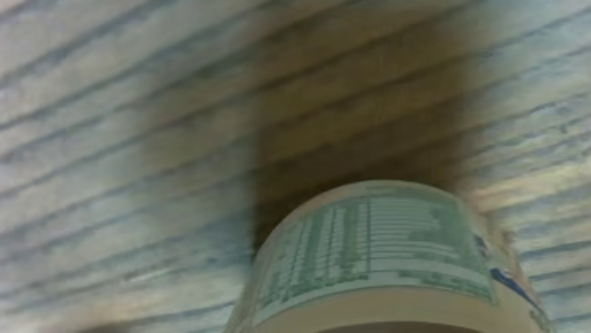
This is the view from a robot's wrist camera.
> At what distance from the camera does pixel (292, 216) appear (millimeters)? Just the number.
122
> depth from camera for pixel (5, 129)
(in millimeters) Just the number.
129
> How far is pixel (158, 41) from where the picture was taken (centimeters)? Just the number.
11.8
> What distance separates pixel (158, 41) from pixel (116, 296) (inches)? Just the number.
2.6
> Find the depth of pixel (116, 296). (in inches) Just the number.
5.6
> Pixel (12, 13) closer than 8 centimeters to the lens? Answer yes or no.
no
